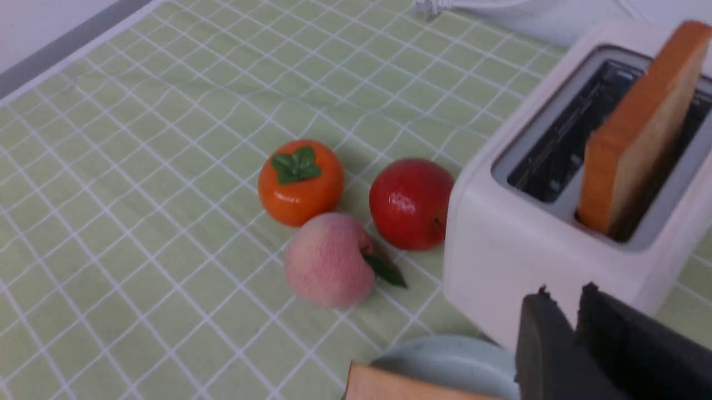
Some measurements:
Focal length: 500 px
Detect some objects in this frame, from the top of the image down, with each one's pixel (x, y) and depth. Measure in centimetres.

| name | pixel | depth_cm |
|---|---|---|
| bread slice | [622, 158] | 24.4 |
| orange persimmon | [302, 180] | 47.2 |
| red apple | [409, 199] | 42.3 |
| white toaster | [514, 231] | 28.9 |
| pink peach | [325, 266] | 40.3 |
| light blue plate | [466, 364] | 40.0 |

